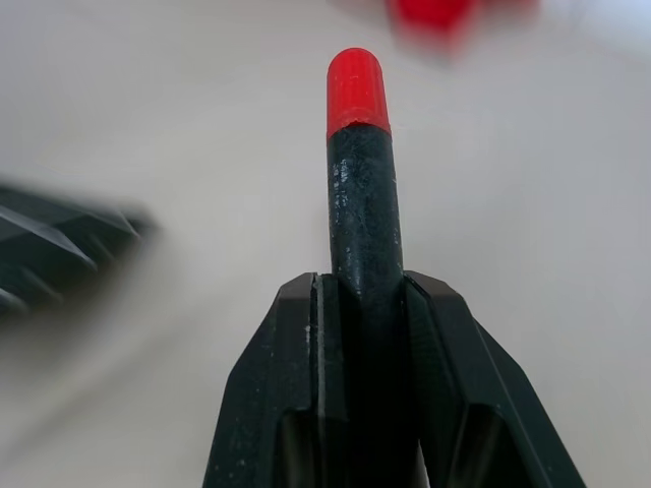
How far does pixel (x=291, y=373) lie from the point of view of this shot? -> 2.4 inches
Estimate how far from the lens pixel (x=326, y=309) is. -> 3.0 inches
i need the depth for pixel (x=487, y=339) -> 2.7 inches
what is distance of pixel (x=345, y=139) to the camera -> 4.0 inches
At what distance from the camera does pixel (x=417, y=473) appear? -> 2.8 inches
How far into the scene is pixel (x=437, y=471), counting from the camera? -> 2.6 inches
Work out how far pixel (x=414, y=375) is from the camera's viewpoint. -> 2.9 inches
